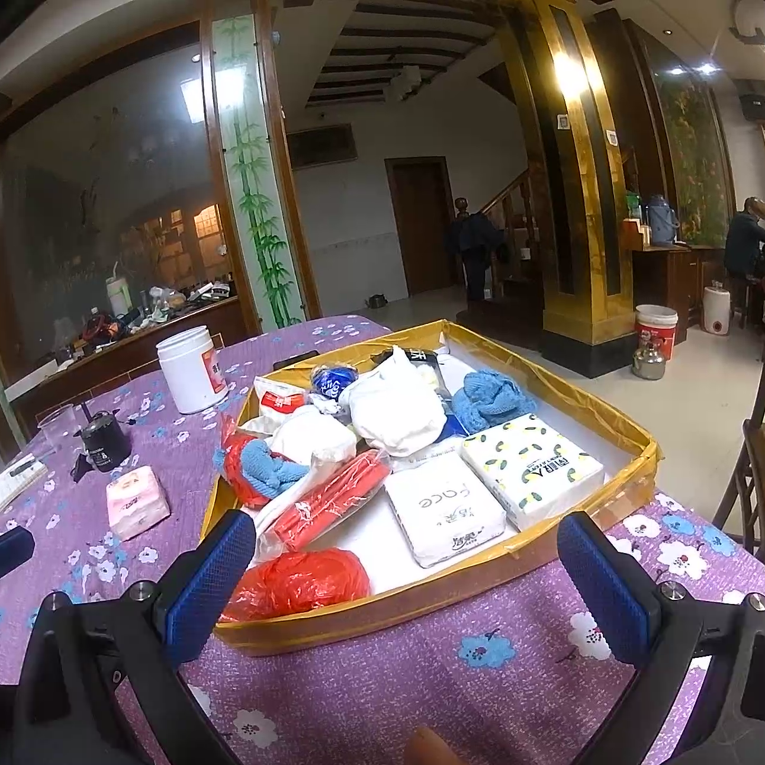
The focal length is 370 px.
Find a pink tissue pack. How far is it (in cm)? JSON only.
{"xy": [135, 498], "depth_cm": 23.7}
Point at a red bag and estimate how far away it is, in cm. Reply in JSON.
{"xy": [291, 584], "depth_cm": 13.3}
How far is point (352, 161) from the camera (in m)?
3.983
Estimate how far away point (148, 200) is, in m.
1.026
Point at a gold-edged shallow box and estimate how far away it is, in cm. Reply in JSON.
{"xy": [629, 490], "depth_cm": 14.1}
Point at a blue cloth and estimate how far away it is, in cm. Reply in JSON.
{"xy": [488, 399], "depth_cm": 24.9}
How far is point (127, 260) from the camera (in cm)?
109.4
